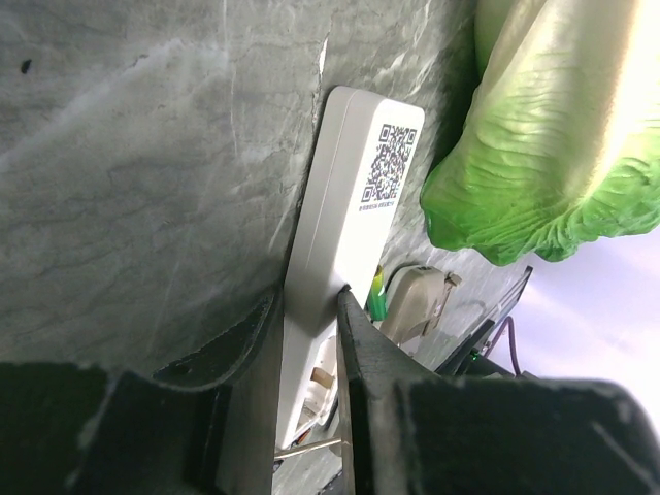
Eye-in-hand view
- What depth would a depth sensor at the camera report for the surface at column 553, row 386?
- 0.034 m.
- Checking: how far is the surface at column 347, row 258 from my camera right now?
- Estimated at 0.138 m.
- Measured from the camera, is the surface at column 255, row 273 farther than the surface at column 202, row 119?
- Yes.
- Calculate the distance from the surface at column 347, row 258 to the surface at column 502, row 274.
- I'd say 0.449 m.
